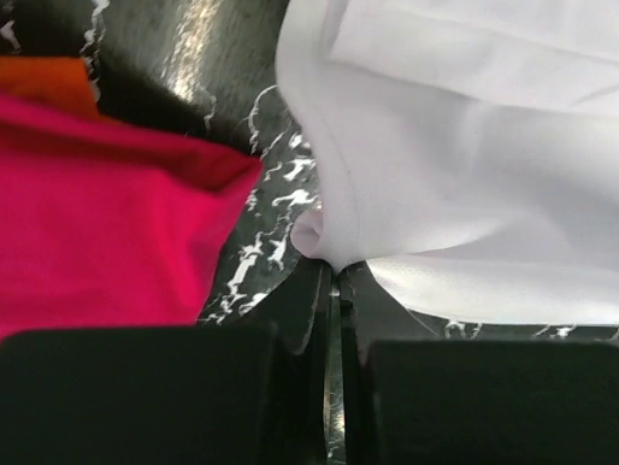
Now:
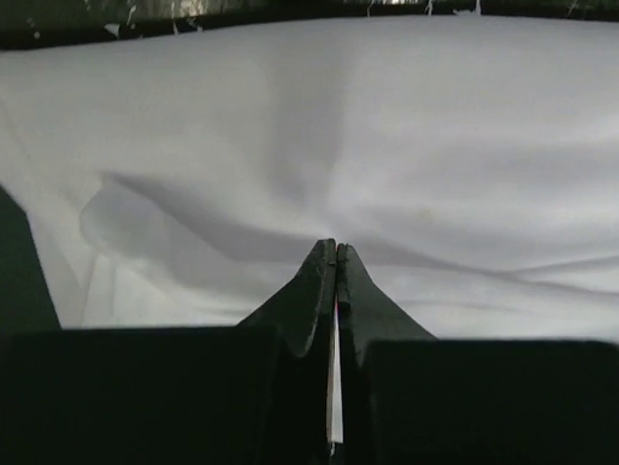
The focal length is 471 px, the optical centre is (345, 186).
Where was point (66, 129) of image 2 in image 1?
out of view
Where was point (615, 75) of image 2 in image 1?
out of view
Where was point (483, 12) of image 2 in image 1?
out of view
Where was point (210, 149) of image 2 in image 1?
out of view
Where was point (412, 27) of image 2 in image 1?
out of view
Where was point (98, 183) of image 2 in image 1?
out of view
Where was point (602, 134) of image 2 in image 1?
out of view
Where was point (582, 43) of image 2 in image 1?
out of view
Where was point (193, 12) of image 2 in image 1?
out of view
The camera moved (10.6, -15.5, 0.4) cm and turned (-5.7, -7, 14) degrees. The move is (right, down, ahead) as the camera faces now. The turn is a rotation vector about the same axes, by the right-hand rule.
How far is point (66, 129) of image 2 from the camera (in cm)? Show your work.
Same point in image 1: out of view, so can't triangulate
Depth by eye ≈ 14.6 cm
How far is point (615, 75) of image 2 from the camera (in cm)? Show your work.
Same point in image 1: out of view, so can't triangulate
Depth by eye ≈ 15.8 cm
